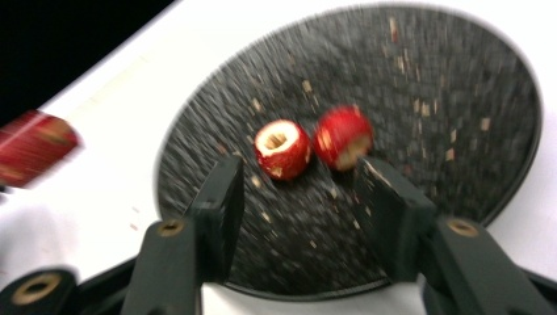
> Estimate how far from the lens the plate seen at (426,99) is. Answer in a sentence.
From where the picture was taken, the plate seen at (426,99) is about 15.0 centimeters away.
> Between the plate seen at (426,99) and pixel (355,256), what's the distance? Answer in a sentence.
The 3D distance between the plate seen at (426,99) and pixel (355,256) comes to 9.3 centimeters.
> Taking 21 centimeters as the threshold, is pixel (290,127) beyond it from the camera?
no
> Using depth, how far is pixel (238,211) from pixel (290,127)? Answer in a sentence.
Pixel (238,211) and pixel (290,127) are 7.6 centimeters apart.
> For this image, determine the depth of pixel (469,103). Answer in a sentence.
Pixel (469,103) lies at roughly 13.3 centimeters from the camera.
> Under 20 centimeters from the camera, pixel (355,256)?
yes
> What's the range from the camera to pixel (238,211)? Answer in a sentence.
Pixel (238,211) is at a depth of 9.0 centimeters.
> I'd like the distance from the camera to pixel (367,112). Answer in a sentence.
From the viewpoint of this photo, pixel (367,112) is 16.5 centimeters away.
